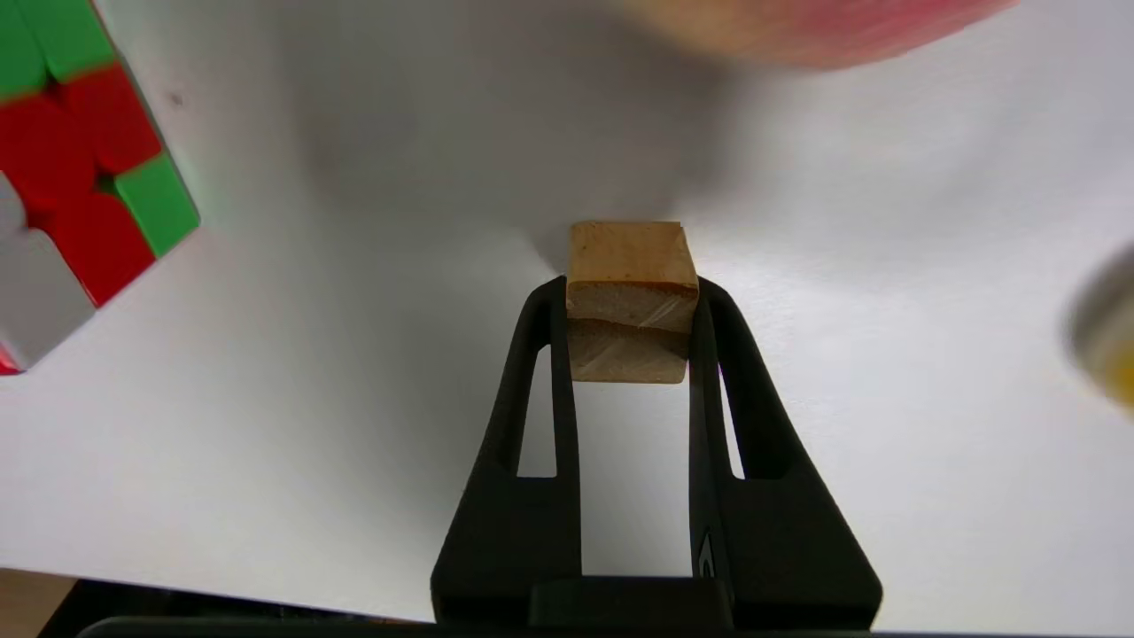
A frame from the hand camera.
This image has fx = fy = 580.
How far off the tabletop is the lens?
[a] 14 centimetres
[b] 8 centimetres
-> [a] 14 centimetres
